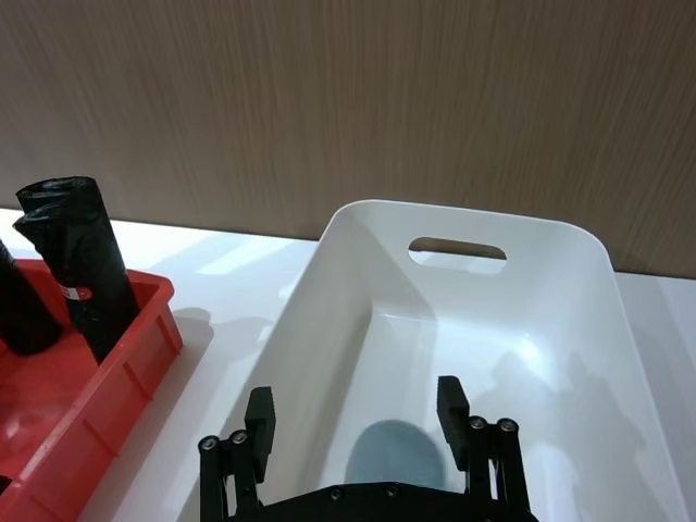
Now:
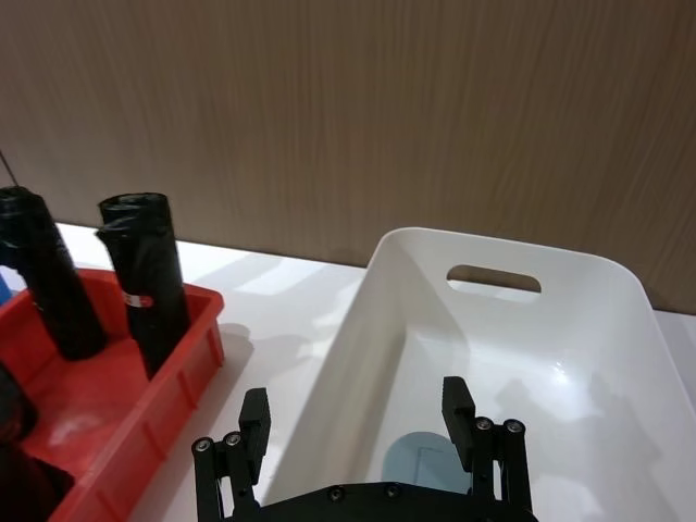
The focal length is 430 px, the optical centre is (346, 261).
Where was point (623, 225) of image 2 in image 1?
[596, 186]
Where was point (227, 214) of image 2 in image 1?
[185, 192]
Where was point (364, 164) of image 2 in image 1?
[321, 133]
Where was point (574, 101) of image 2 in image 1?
[539, 53]
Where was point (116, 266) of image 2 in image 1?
[45, 259]
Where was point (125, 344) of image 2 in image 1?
[76, 336]
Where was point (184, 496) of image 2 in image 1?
[136, 493]
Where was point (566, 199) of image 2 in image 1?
[535, 161]
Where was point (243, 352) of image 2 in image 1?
[203, 338]
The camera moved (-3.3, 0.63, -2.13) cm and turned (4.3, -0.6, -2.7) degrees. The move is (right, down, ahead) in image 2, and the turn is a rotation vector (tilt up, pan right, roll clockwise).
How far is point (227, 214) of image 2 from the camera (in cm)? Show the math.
Match in image 1: (185, 192)
Lens distortion: small
Corrected for the turn = (185, 192) rotated by (-4.3, 0.6, 2.7) degrees = (194, 218)
Disparity in x = 194 - 227 = -33 px
Pixels from centre = 194 - 346 = -152 px
Depth = (focal length * move right - pixels from centre * move ahead) / disparity = (430 * (-3.3) - (-152) * (-2.13)) / (-33) = (-1419 - 323.76) / (-33) = -1742.76 / (-33) = 52.8 cm
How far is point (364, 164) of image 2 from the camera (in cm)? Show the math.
Match in image 1: (321, 133)
Lens distortion: small
Corrected for the turn = (321, 133) rotated by (-4.3, 0.6, 2.7) degrees = (331, 167)
Disparity in x = 331 - 364 = -33 px
Pixels from centre = 331 - 346 = -15 px
Depth = (focal length * move right - pixels from centre * move ahead) / disparity = (430 * (-3.3) - (-15) * (-2.13)) / (-33) = (-1419 - 31.95) / (-33) = -1450.95 / (-33) = 44.0 cm
